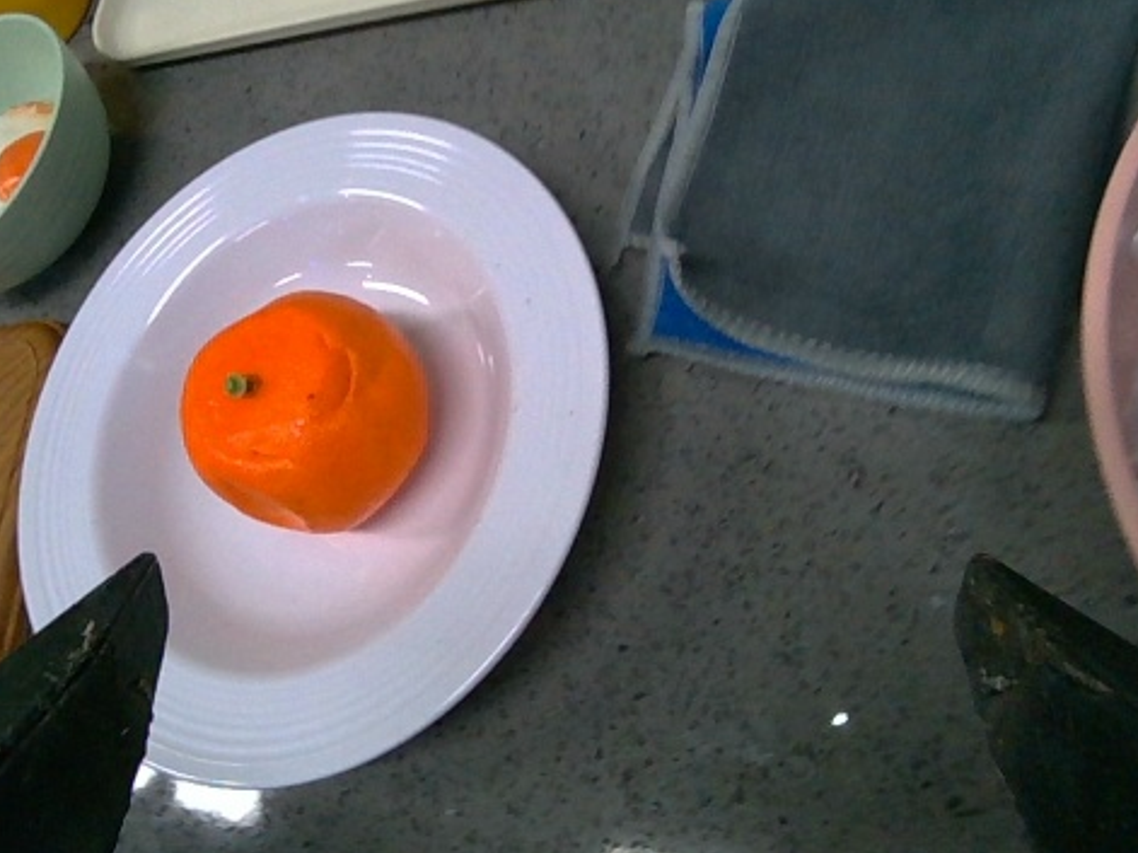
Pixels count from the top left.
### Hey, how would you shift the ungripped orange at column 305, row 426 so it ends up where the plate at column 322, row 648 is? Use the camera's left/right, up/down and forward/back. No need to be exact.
Right by 0cm, then down by 7cm, then forward by 1cm

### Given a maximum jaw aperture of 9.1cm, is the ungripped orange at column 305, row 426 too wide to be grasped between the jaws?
No

